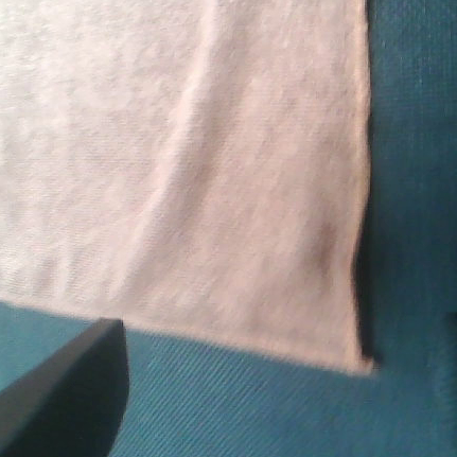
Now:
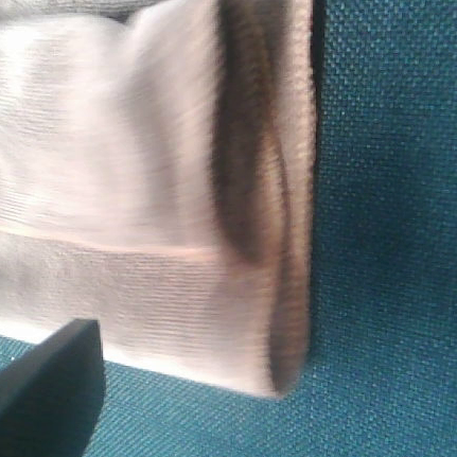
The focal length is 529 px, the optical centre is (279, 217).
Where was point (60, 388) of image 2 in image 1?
on the gripper
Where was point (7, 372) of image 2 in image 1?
on the gripper
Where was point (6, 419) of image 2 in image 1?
on the gripper
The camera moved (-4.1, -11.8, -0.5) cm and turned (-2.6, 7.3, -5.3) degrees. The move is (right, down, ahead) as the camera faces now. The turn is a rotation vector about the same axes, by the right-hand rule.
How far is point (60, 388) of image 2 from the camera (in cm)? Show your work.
In image 1: it moves with the camera, so can't triangulate
Depth: about 9.8 cm
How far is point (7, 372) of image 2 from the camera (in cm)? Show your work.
In image 1: it moves with the camera, so can't triangulate
Depth: about 9.2 cm
